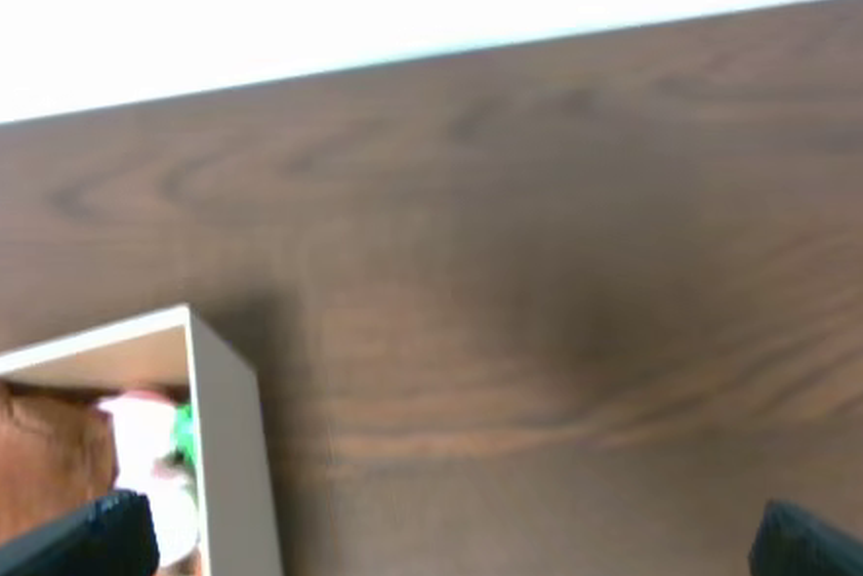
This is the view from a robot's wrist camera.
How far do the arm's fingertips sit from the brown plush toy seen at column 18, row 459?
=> 0.308m.
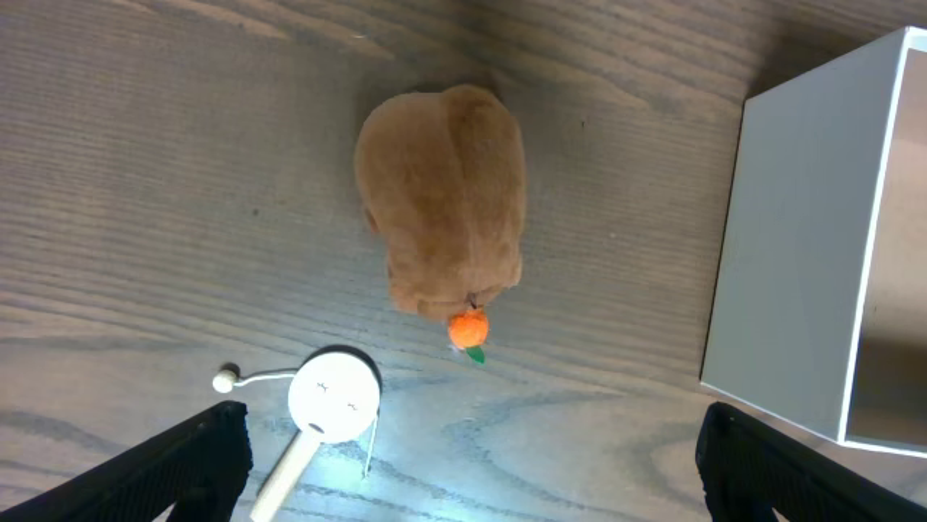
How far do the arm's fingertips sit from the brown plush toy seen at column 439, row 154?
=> 0.129m.
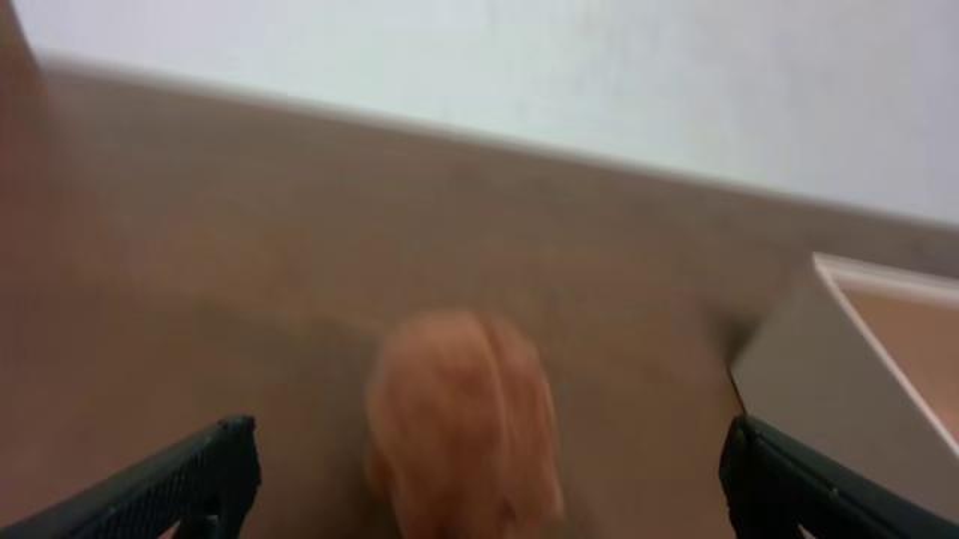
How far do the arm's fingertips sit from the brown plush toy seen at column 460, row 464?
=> 0.097m.
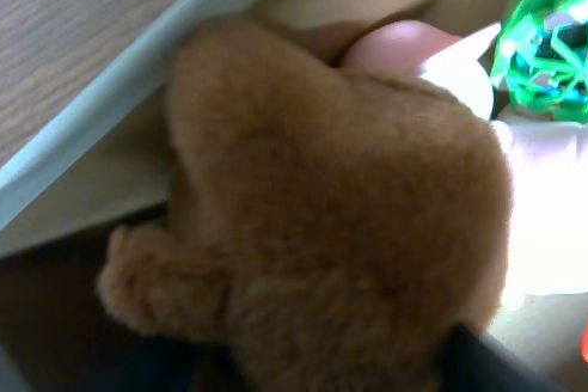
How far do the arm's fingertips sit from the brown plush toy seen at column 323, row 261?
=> 0.030m.
